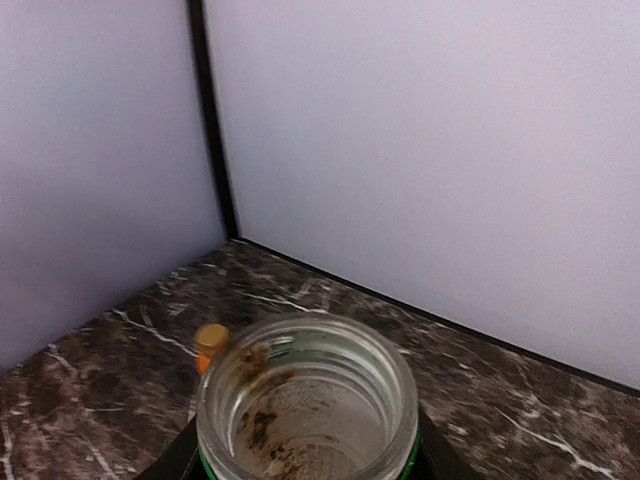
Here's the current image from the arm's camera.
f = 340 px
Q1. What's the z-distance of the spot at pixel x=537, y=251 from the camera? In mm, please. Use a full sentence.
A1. The spot at pixel x=537, y=251 has a depth from the camera of 411 mm.

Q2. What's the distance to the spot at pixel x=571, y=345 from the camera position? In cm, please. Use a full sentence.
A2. The spot at pixel x=571, y=345 is at a depth of 40.5 cm.

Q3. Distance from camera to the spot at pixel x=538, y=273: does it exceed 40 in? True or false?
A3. false

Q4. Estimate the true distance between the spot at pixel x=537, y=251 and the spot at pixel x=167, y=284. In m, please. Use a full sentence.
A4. The segment joining the spot at pixel x=537, y=251 and the spot at pixel x=167, y=284 has a length of 0.723 m.

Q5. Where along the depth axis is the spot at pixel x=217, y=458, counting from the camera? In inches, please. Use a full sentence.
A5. The spot at pixel x=217, y=458 is at a depth of 2.4 in.

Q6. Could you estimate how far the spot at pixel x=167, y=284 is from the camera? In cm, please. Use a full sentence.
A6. The spot at pixel x=167, y=284 lies at roughly 72.8 cm from the camera.

